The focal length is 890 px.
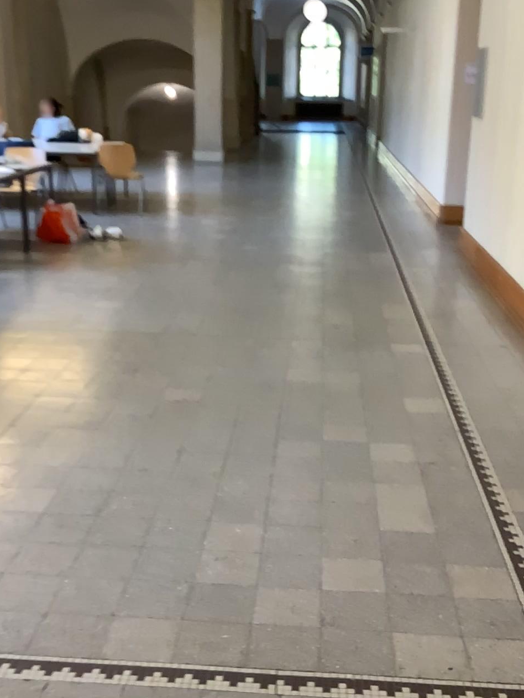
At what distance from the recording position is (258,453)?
374cm

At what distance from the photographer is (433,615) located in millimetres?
2628

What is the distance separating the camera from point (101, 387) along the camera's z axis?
4450 mm

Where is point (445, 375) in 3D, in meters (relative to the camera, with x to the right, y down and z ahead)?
(0.97, 0.14, 4.70)

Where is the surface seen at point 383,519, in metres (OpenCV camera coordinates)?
(0.44, 0.62, 3.20)

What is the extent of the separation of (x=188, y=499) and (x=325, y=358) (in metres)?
1.80

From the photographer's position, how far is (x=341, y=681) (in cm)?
232

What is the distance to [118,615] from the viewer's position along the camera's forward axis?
260 centimetres

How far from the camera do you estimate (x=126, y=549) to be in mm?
2968

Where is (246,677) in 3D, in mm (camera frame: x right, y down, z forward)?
(-40, 859, 2333)

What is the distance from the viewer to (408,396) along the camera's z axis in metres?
4.42

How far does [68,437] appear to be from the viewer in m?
3.85

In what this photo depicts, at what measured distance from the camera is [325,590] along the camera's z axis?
275cm
